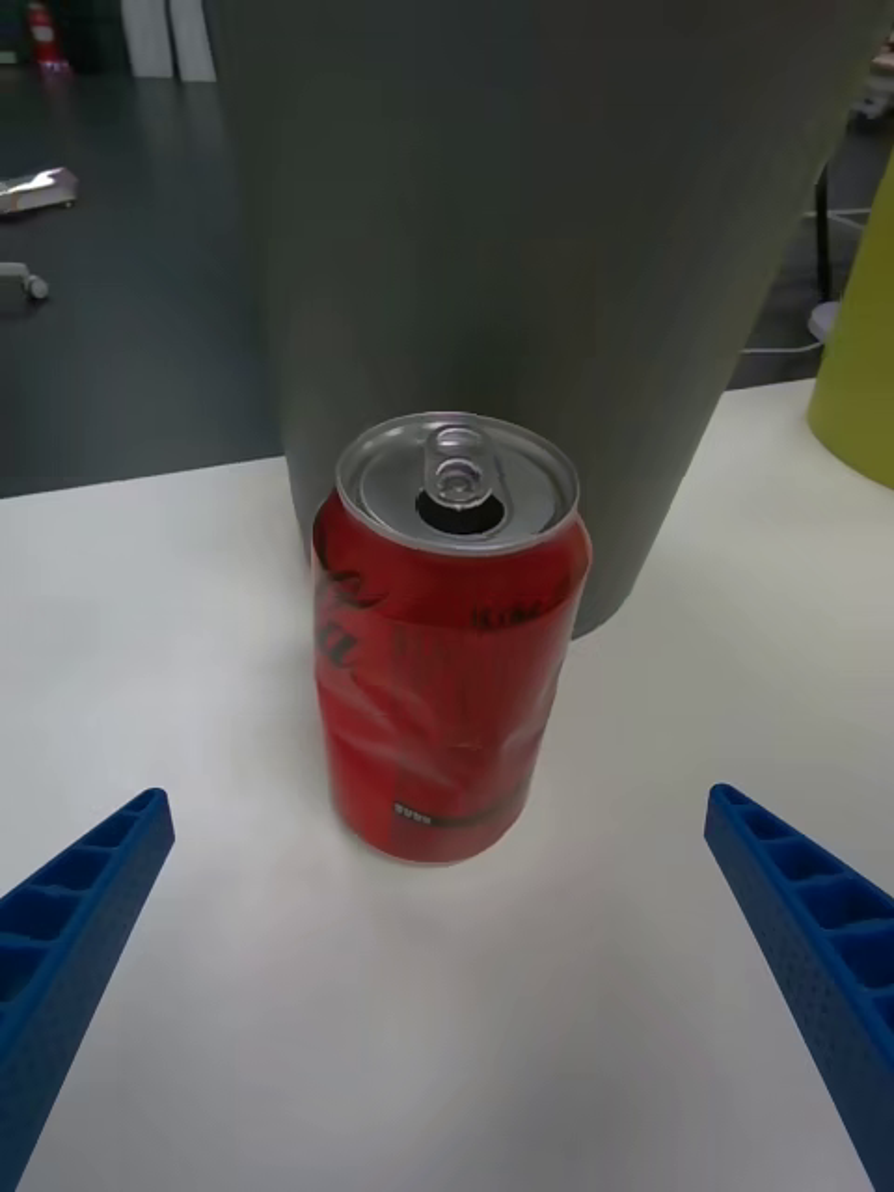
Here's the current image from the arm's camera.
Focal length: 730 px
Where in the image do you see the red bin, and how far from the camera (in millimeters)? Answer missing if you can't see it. missing
Is the red can's width under 40mm? Return a boolean. Answer missing if you can't see it. false
Find the gray bin and give the pixel. Answer missing if you can't see it. (524,226)
